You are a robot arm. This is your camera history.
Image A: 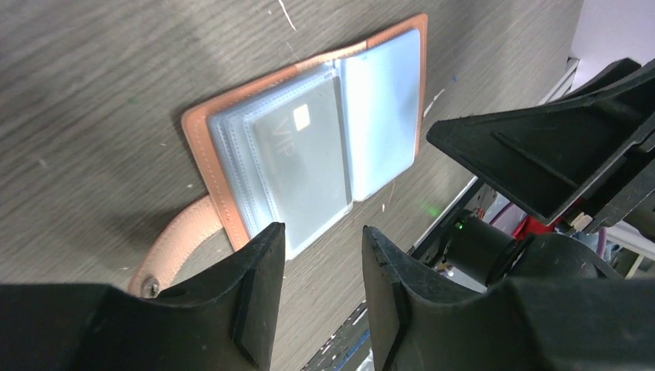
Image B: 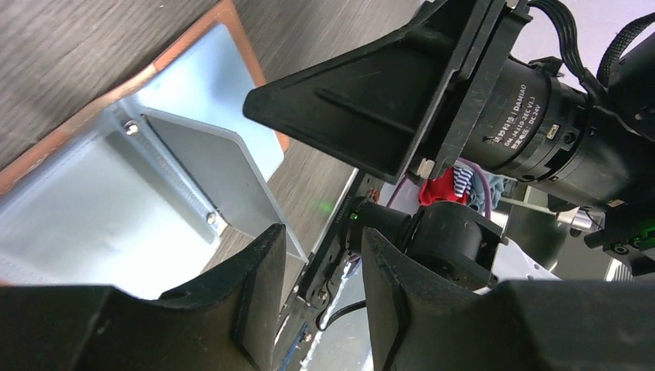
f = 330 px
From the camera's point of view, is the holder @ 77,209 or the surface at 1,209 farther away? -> The holder @ 77,209
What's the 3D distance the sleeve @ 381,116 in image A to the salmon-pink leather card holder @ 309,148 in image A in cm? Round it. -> 5 cm
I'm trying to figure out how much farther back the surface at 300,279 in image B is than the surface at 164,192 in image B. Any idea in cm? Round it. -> 17 cm
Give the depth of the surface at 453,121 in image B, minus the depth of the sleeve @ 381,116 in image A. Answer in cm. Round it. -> -5 cm
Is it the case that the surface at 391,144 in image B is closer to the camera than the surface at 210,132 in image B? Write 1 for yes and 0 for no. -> 0
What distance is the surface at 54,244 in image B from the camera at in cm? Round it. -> 13 cm
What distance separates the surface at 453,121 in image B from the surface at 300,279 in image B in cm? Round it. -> 23 cm
